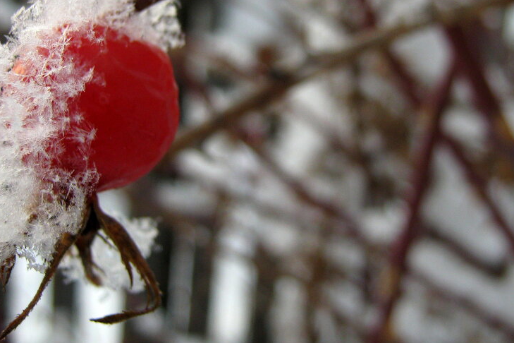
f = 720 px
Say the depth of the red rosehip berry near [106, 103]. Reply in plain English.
6.3 centimeters.
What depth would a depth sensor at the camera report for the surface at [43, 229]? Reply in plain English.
Around 5.9 centimeters.
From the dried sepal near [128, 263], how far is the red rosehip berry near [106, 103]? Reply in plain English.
Around 1.5 centimeters, point to point.
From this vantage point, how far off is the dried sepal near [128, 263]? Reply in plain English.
6.6 centimeters.
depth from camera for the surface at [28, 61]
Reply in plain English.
That's 6.2 centimeters.
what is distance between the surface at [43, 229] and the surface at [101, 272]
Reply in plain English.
approx 1.6 centimeters
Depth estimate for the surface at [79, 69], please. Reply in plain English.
About 6.3 centimeters from the camera.
